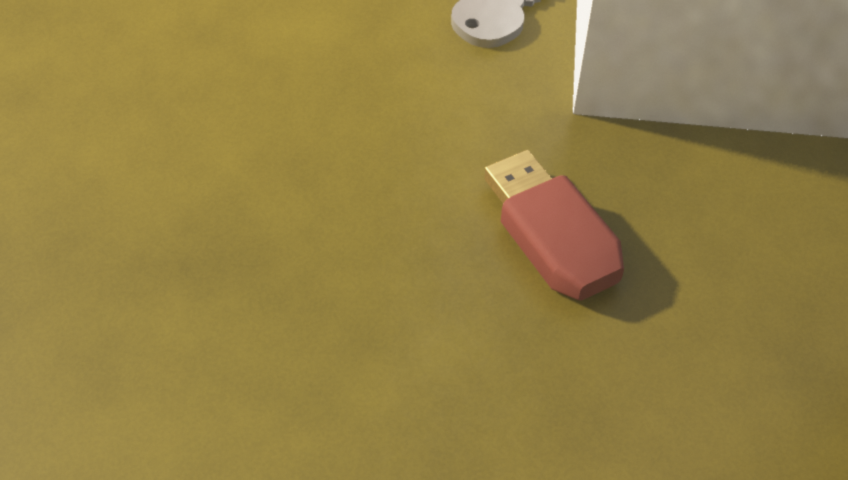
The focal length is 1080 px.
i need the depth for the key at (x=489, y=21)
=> 11.4 inches
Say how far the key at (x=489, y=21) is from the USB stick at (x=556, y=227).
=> 3.0 inches
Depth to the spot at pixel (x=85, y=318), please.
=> 9.2 inches
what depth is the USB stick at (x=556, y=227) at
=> 9.4 inches
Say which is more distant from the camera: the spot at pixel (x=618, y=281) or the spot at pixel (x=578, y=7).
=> The spot at pixel (x=578, y=7)
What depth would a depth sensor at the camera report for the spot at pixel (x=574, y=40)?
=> 11.4 inches
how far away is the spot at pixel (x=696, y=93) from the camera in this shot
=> 10.4 inches
